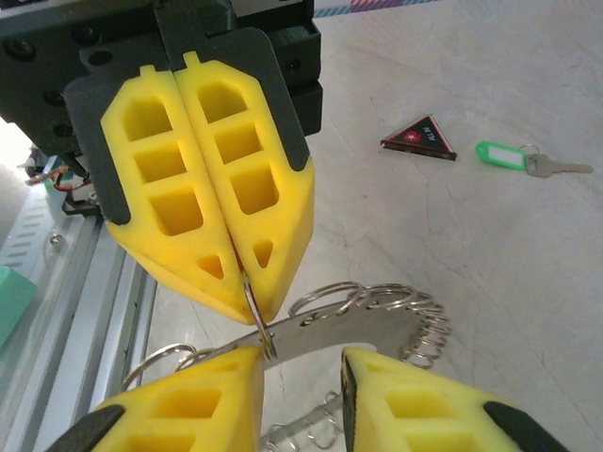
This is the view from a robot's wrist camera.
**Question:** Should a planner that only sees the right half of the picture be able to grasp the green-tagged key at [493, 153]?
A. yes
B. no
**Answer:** A

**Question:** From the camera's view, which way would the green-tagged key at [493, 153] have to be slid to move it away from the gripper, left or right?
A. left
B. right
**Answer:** B

